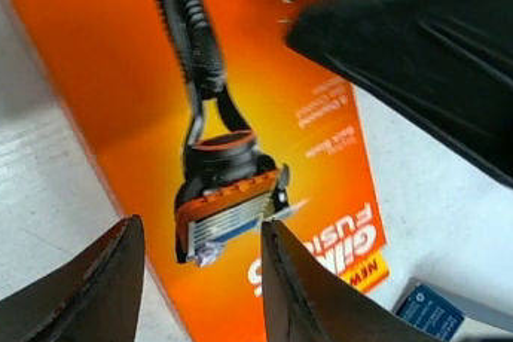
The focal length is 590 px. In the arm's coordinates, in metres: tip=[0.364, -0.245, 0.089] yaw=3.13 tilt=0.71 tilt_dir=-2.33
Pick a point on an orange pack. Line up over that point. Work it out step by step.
Orange pack: at (156, 2)
Spot straight below the gripper: (132, 162)
Gap right in the picture ≈ 0.010 m
Gap up in the picture ≈ 0.050 m
Picture right, in the arm's axes = (cos(yaw), sin(yaw)) = (cos(3.13), sin(3.13)) = (-1.000, 0.012)
Picture up, in the arm's axes = (-sin(yaw), cos(yaw)) = (-0.012, -1.000)
Move = gap right · picture right + gap up · picture up = 0.010 · (-1.000, 0.012) + 0.050 · (-0.012, -1.000) = (-0.011, -0.050) m
Target = tip + move = (0.364, -0.245) + (-0.011, -0.050) = (0.353, -0.295) m
Length of the move = √((-0.011)² + (-0.050)²) = 0.051 m
Lined up before the move (within 0.02 m)? 0.051 ≥ 0.02, so no
